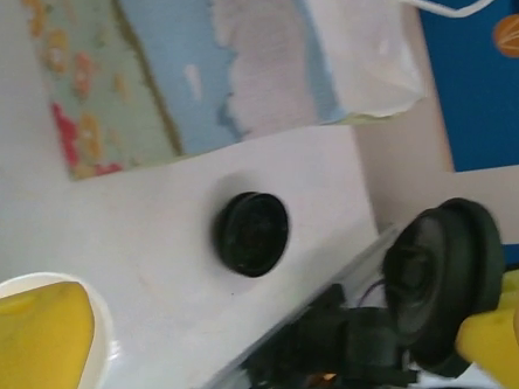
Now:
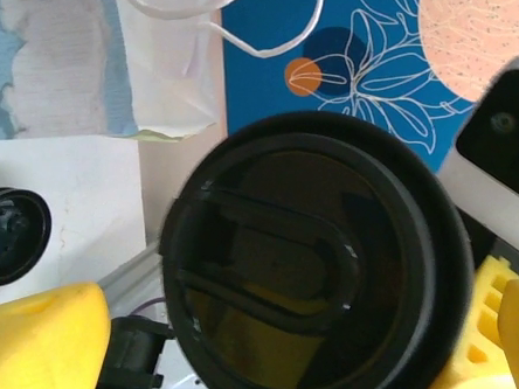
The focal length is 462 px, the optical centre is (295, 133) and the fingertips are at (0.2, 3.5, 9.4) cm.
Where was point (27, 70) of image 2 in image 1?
[242, 78]
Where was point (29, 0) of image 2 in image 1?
[234, 15]
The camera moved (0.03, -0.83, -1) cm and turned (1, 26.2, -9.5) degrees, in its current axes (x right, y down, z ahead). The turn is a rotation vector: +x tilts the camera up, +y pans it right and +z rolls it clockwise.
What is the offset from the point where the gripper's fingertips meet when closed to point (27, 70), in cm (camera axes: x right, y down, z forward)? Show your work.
In image 1: (242, 78)
Lens distortion: small
With the camera's turn undone = (242, 78) rotated by (-1, -26.2, 9.5) degrees = (11, 48)
Shift in y = 48 - 70 = -22 px
Pixels from centre = 48 - 133 = -85 px
Depth = (focal length * move down - pixels from centre * move ahead) / shift = (462 * (-0.83) - (-85) * (-1)) / (-22) = (-383.46 - 85) / (-22) = -468.46 / (-22) = 21.3 cm
Right of the camera = (x - centre x) * depth / focal length = (27 - 295) * 21.3 / 462 = -12.4 cm
Down from the camera = (y - centre y) * depth / focal length = (70 - 133) * 21.3 / 462 = -2.9 cm
Offset = (right, down, depth) - fingertips = (-12.4, -2.9, 21.3) - (0.2, 3.5, 9.4) = (-12.6, -6.4, 11.9) cm
If I closed now, would that point be between the fingertips? no
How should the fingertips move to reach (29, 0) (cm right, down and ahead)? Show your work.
In image 1: (234, 15)
Lens distortion: small
With the camera's turn undone = (234, 15) rotated by (-1, -26.2, 9.5) degrees = (15, -26)
Shift in y = -26 - 0 = -26 px
Pixels from centre = -26 - 133 = -159 px
Depth = (focal length * move down - pixels from centre * move ahead) / shift = (462 * (-0.83) - (-159) * (-1)) / (-26) = (-383.46 - 159) / (-26) = -542.46 / (-26) = 20.9 cm
Right of the camera: about -12.2 cm
Down from the camera: about -6.1 cm
Offset = (right, down, depth) - fingertips = (-12.2, -6.1, 20.9) - (0.2, 3.5, 9.4) = (-12.4, -9.6, 11.5) cm
If I closed now, would that point be between the fingertips? no
